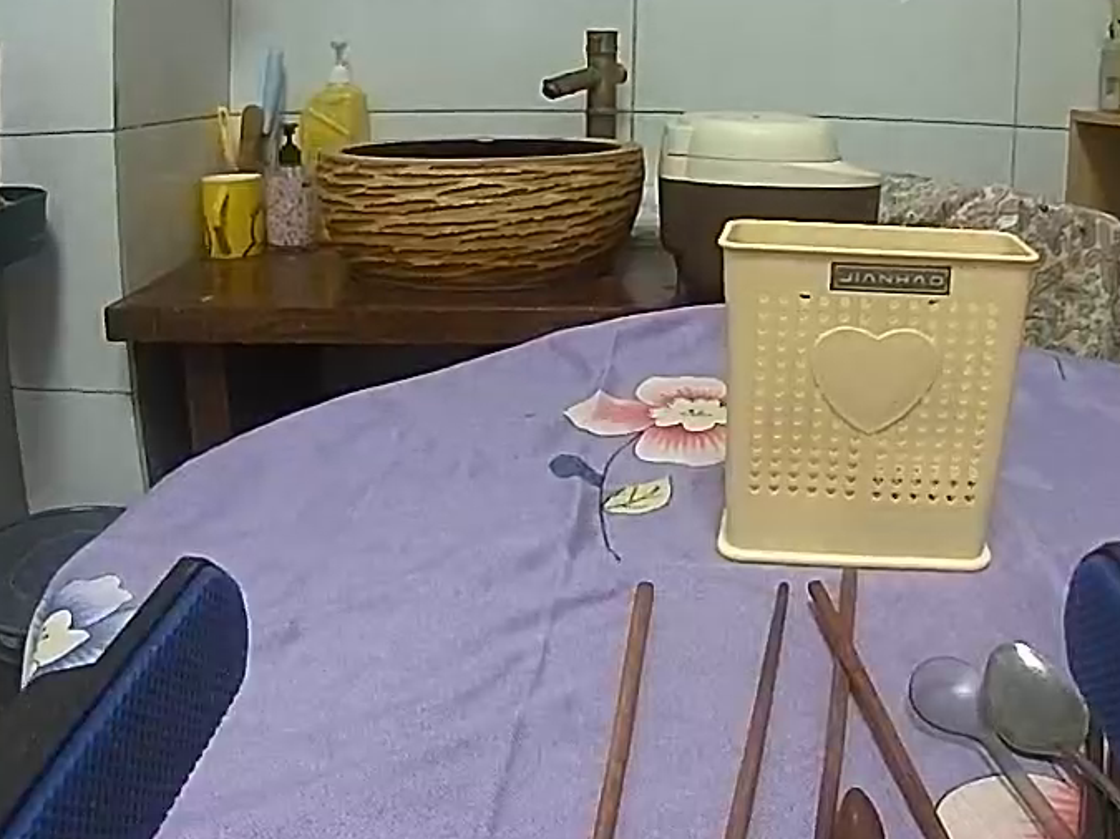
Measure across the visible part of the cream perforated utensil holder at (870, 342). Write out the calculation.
Real size ≈ 12.7 cm
Edges: (729, 390), (1007, 402)
Size in pixels = √((1007 − 729)² + (402 − 390)²) = 278 px
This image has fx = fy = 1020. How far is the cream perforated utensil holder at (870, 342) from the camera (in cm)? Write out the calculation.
Distance = focal length × real size / size in pixels = 1020 × 12.7 / 278 = 46.6 cm
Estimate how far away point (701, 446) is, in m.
0.610
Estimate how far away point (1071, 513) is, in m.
0.512
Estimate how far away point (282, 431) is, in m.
0.609
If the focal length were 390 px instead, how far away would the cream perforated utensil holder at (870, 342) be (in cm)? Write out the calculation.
Distance = focal length × real size / size in pixels = 390 × 12.7 / 278 = 17.8 cm
